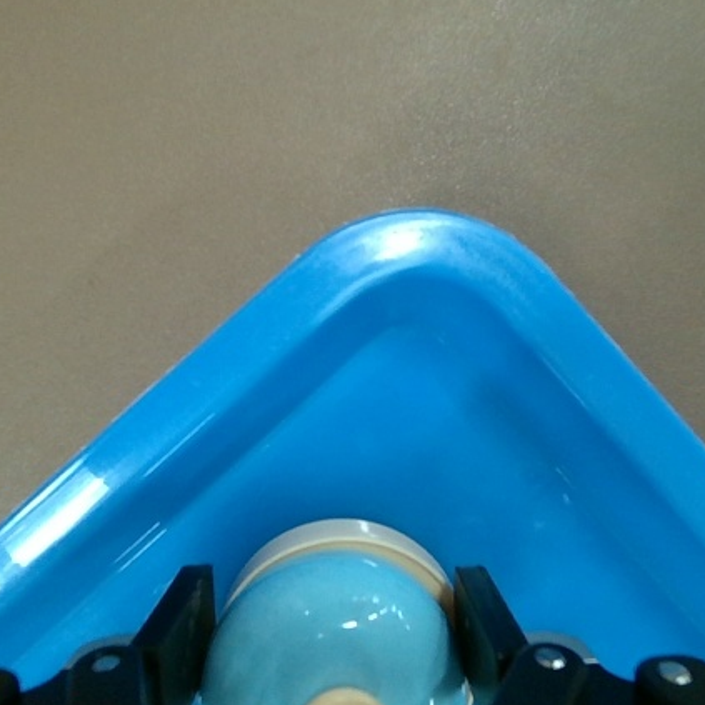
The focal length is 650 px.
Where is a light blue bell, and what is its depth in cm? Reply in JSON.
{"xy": [330, 637], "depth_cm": 12.5}
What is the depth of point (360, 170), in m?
0.17
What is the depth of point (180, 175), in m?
0.17
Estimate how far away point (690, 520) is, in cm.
14.2
